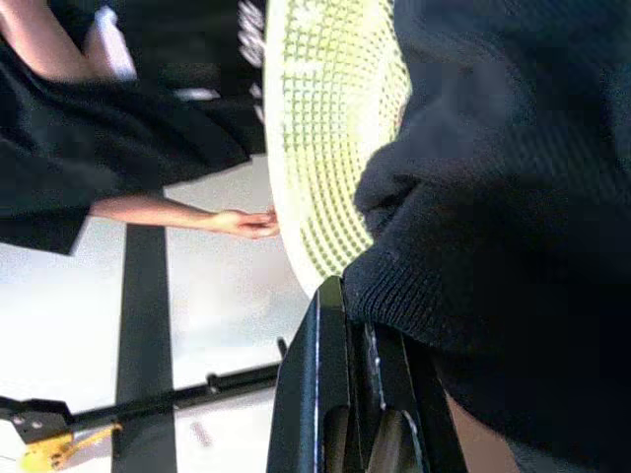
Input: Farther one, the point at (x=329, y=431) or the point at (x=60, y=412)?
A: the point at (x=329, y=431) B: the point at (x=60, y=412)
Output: B
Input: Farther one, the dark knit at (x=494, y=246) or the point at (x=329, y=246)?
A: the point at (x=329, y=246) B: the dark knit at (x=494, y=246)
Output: A
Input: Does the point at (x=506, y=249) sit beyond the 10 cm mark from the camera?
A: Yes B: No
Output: B
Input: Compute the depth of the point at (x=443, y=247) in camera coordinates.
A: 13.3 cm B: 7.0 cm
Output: B
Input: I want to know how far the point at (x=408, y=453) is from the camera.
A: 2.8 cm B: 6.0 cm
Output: B
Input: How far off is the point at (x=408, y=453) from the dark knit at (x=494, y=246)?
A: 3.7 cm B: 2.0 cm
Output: A
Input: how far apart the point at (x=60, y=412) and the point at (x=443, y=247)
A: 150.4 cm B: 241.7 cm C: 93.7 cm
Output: C
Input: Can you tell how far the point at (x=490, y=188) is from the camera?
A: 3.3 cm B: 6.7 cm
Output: B
